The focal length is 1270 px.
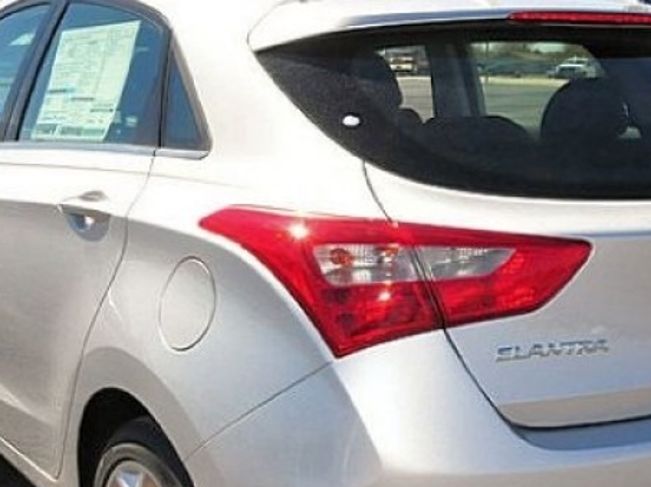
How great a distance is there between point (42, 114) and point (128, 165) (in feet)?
2.31

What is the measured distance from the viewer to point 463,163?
2.36 meters

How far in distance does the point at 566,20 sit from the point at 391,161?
62cm

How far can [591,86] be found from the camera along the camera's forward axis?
2628 millimetres

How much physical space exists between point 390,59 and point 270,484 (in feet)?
2.92

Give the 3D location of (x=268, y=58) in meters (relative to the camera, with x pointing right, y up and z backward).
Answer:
(-0.11, 0.37, -2.61)

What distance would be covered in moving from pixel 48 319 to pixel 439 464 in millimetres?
1294

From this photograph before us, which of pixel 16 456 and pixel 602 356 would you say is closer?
pixel 602 356

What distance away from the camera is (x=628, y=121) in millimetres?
2560

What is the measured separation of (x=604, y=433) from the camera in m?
2.25

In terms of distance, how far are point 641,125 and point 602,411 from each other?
640mm

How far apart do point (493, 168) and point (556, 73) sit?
1.46 ft

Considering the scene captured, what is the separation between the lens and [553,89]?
2650 millimetres

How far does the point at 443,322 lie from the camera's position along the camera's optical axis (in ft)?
7.17

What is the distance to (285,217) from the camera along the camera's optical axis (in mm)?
2326

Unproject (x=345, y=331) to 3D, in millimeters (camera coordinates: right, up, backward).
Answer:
(35, -152, -2195)

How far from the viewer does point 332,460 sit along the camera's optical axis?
2175 millimetres

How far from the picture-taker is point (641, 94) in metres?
2.65

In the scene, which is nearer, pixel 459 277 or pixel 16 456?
pixel 459 277

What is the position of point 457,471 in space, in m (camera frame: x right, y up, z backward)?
(0.23, -0.39, -2.13)

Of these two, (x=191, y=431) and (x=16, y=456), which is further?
(x=16, y=456)
